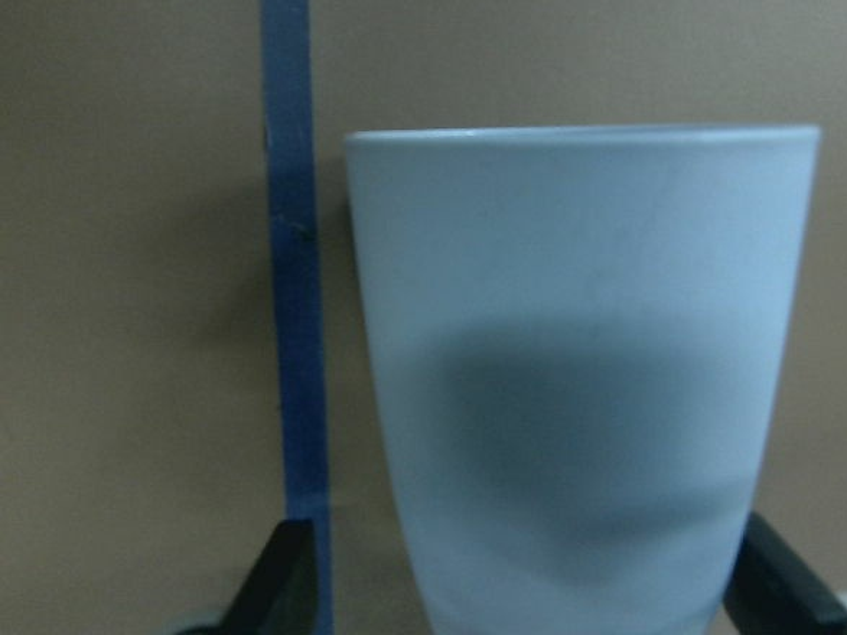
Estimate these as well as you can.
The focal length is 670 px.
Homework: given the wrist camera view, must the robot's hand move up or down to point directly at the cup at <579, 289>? up
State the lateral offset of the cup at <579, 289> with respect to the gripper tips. right by 0.009 m
